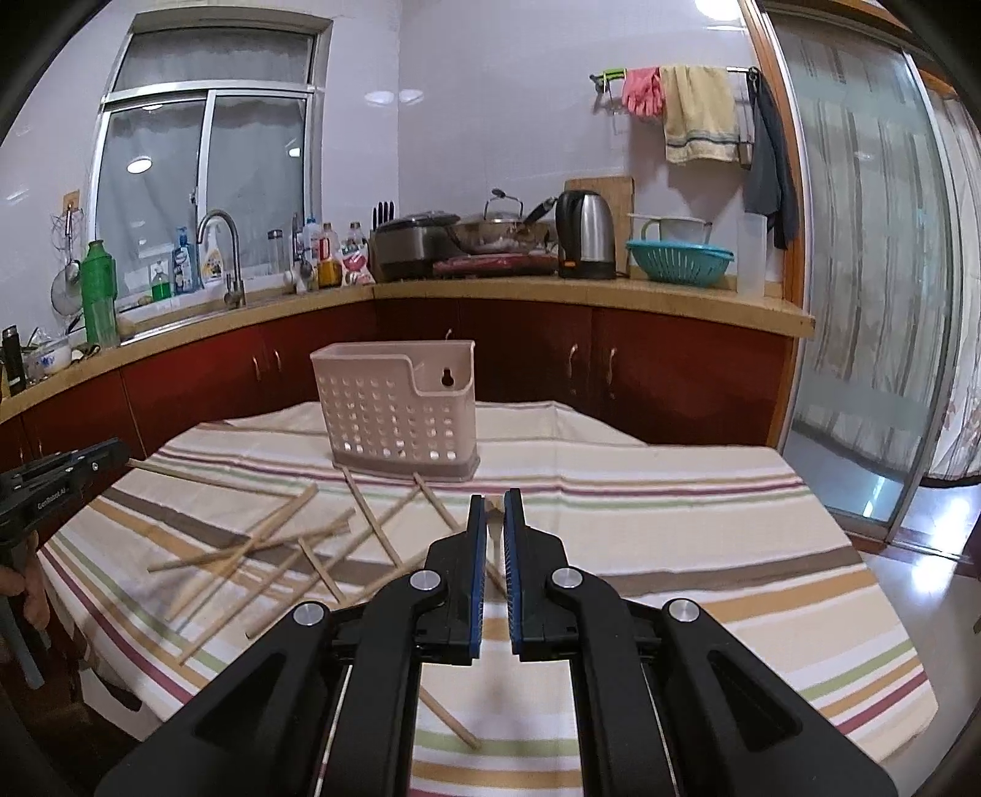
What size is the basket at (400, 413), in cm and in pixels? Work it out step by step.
Physical size ≈ 15.6 cm
Opposite edges: (393, 342), (396, 476)
Apparent size = √((396 - 393)² + (476 - 342)²) = 134 px
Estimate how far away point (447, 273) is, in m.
1.038
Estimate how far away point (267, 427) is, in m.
0.564
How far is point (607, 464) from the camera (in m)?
0.430
